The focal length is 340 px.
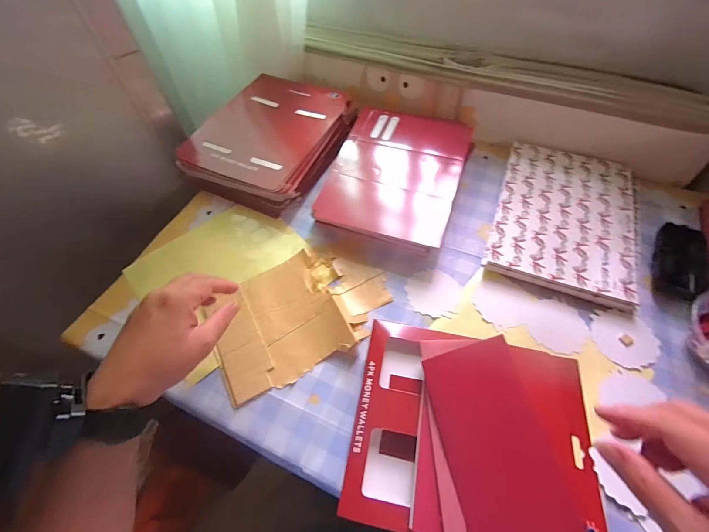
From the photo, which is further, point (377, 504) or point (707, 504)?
point (377, 504)

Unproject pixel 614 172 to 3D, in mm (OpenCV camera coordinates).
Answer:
(401, -144, 524)

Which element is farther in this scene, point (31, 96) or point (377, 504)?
point (31, 96)

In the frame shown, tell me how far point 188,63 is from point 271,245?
53.2 centimetres

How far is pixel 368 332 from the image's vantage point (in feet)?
1.35

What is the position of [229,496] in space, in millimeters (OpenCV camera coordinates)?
(-385, 709, 1042)

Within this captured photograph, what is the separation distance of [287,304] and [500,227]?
12.16 inches

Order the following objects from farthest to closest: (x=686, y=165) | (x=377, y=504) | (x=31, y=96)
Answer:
(x=31, y=96)
(x=686, y=165)
(x=377, y=504)

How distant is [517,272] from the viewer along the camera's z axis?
43.5 cm

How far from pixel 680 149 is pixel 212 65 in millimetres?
868

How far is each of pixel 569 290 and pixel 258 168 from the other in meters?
0.46

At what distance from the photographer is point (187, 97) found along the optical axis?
0.83 m

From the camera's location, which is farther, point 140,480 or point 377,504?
point 140,480

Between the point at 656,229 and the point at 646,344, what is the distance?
0.605 ft

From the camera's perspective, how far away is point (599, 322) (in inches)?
16.16

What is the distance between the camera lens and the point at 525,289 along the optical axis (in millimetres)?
438

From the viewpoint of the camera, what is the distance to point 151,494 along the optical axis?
0.76m

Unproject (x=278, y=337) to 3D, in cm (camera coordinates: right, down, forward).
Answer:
(-9.3, 8.7, 41.6)

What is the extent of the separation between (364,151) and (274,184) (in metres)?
0.16

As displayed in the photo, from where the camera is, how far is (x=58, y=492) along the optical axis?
0.23 metres

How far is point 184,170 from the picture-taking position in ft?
1.81

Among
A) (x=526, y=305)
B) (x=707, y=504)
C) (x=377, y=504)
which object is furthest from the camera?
(x=526, y=305)

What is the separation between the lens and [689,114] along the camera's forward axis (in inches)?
18.58
